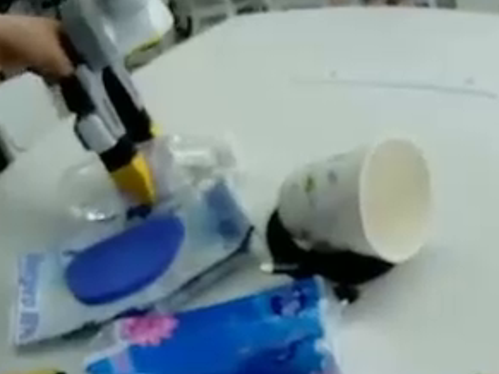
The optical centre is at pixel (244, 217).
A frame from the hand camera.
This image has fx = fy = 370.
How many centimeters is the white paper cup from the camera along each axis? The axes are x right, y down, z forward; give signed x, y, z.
(5.1, -0.9, 17.4)

